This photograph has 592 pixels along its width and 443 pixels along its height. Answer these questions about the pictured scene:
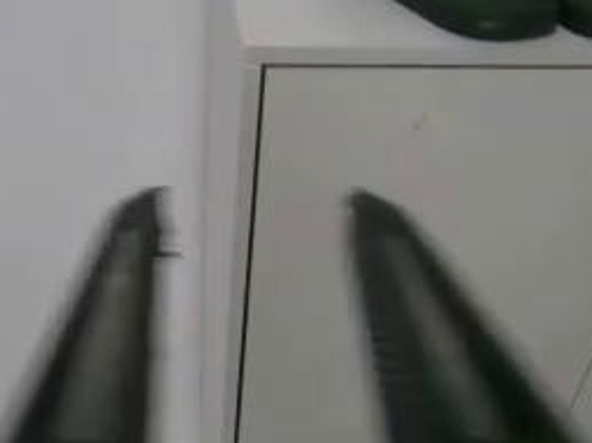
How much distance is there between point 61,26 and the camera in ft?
1.805

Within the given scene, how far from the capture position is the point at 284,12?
35.4cm

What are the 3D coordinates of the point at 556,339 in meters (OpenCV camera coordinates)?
(0.150, 0.070, 0.465)

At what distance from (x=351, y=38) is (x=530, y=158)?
11.3cm

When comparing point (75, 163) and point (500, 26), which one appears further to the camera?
point (75, 163)

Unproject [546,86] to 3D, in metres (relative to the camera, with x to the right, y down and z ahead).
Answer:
(0.112, -0.061, 0.362)

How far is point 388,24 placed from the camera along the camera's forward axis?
355 millimetres

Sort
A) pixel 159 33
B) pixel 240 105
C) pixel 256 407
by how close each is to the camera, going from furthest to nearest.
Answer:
pixel 159 33 → pixel 256 407 → pixel 240 105

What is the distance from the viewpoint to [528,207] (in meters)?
0.401

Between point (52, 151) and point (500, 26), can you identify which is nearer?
point (500, 26)

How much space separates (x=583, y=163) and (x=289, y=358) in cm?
18.4

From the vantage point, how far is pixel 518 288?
434 millimetres

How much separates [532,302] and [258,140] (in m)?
0.195

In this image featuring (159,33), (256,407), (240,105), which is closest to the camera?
(240,105)

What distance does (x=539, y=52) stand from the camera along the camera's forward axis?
0.352m

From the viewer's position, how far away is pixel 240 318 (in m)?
0.406

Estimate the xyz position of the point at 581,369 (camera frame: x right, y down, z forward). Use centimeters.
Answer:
(17.3, 9.2, 48.7)

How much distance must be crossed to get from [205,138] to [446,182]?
11.18 inches

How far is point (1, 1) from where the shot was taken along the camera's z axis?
53.2 centimetres

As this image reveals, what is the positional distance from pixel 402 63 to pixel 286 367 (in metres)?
0.189

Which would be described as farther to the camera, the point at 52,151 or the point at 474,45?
the point at 52,151

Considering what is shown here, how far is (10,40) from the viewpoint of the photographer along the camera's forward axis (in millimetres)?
549

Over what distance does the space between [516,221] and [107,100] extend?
333 mm
